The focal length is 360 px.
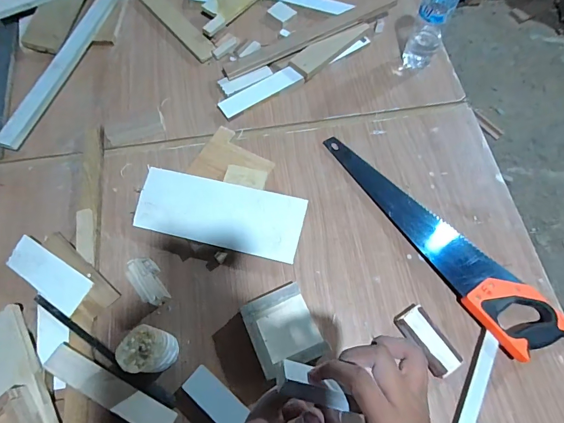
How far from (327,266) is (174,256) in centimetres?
28.4

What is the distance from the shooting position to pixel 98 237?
0.683 meters

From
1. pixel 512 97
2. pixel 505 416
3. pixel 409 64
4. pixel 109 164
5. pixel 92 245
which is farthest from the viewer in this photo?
pixel 512 97

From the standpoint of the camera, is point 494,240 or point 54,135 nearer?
point 494,240

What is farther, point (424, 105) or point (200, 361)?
point (424, 105)

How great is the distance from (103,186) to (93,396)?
38.6 centimetres

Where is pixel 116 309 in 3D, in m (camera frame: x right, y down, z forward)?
(-0.293, 0.174, 0.634)

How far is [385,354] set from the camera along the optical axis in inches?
12.10

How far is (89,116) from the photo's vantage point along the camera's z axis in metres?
0.788

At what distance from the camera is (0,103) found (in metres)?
0.806

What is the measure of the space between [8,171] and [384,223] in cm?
77.5

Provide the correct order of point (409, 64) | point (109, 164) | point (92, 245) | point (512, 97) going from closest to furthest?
point (92, 245)
point (109, 164)
point (409, 64)
point (512, 97)

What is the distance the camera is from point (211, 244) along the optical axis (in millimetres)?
667

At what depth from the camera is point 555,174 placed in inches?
63.33

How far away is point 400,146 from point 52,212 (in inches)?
28.36

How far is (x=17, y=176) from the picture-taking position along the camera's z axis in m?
0.740

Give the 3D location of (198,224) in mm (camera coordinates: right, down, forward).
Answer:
(-155, 24, 670)

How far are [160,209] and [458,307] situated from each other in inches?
22.04

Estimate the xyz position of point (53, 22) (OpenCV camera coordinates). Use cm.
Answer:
(-58.0, -47.9, 90.3)

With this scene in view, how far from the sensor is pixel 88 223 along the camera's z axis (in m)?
0.684

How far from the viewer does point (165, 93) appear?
83.6 centimetres

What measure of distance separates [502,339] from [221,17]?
0.904m

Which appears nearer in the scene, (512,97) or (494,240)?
(494,240)
